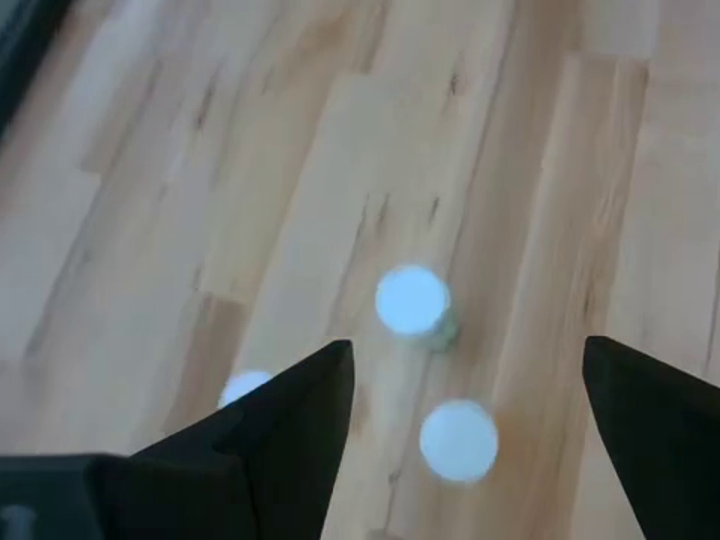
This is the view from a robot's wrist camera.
Q: The white round bottle cap at column 458, row 429: how wide?
A: Approx. 2.6 centimeters.
Q: what depth is the white round bottle cap at column 458, row 429 at
A: Approx. 16.4 centimeters.
